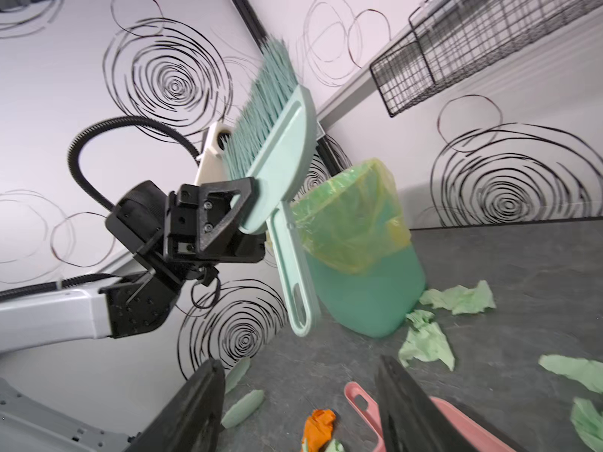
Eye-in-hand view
Which one is closer to the lens, the spot at pixel (x=58, y=53) or the spot at pixel (x=514, y=309), in this image? The spot at pixel (x=514, y=309).
Range to the spot at pixel (x=484, y=138)? About 20.9 in.
how far away is the spot at pixel (x=95, y=416) from the camera in this shot About 22.6 in.
Is the spot at pixel (x=419, y=338) at less than 40 in from the camera? Yes.
